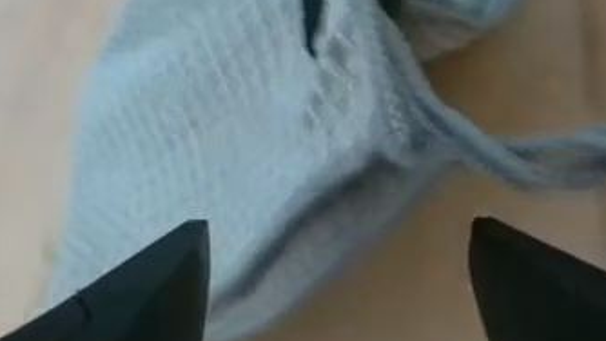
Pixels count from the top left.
dist the point at [191, 258] to the point at [445, 78], in inches? Just the number.
Answer:
5.4
How much distance separates the camera from the point at [392, 75], in inches? Just the number.
Answer:
4.3
Compute the depth of the point at [445, 78] in camera coordinates. [inches] Just the number.
Answer:
8.0
